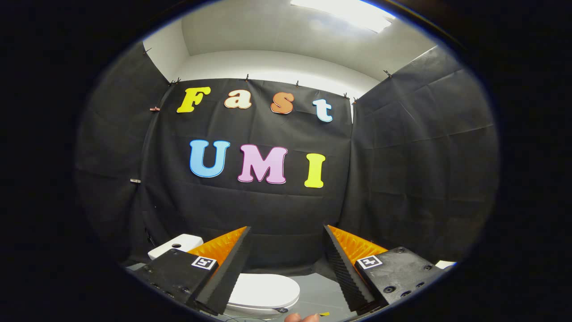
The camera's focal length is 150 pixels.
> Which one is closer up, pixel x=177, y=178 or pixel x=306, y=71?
Pixel x=177, y=178
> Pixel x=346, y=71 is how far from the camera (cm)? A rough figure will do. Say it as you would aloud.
One hundred ninety-two centimetres
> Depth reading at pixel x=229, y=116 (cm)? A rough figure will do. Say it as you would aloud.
One hundred eleven centimetres
